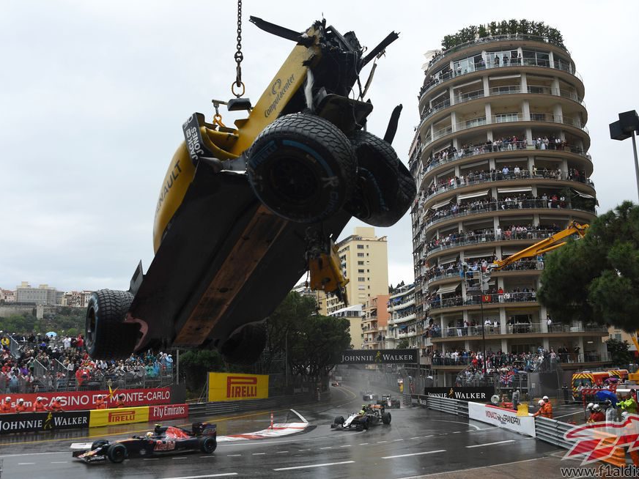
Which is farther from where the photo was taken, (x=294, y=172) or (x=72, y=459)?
(x=72, y=459)

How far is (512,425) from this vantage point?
82.2 feet

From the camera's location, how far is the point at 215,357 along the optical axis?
46579mm

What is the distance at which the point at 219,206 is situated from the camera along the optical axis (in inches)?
238

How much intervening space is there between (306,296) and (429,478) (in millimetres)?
43316

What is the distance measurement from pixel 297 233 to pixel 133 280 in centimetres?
278

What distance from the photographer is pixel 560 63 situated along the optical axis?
182 feet

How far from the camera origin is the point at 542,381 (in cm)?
3663

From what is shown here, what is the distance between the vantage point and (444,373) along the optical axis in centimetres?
5338

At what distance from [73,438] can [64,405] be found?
18.3 ft

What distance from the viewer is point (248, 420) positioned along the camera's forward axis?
34.2 metres

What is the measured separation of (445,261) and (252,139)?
5137 centimetres

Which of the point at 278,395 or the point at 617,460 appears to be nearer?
the point at 617,460

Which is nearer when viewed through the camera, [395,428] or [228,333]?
[228,333]

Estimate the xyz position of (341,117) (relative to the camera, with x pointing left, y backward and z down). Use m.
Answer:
(-0.21, -5.28, -1.16)

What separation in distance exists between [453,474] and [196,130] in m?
12.8

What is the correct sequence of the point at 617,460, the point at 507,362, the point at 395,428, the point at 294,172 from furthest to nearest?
the point at 507,362 → the point at 395,428 → the point at 617,460 → the point at 294,172

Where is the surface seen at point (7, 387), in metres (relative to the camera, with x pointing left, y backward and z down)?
(15.52, -27.69, 7.39)

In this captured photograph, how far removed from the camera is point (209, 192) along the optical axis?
585cm

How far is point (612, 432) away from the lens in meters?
15.6

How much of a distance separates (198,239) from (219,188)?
892 millimetres

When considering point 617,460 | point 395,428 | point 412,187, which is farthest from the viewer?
point 395,428

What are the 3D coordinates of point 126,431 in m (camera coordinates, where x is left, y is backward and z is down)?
(9.28, -26.72, 9.24)
